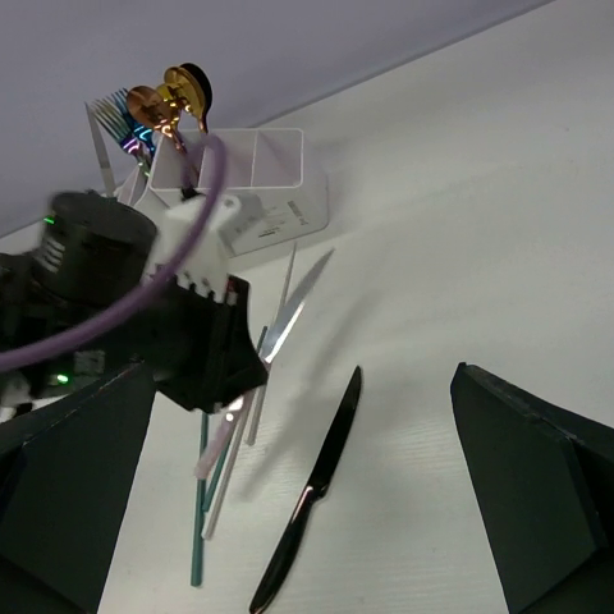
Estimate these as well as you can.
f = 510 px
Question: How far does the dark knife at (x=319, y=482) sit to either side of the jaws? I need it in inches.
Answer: Maybe 0.6 in to the right.

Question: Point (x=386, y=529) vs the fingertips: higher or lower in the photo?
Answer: Point (x=386, y=529) is lower in the photo.

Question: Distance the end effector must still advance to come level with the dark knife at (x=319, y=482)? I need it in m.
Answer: Roughly 0.080 m.

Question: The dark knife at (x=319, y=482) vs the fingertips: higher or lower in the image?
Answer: The dark knife at (x=319, y=482) is lower in the image.

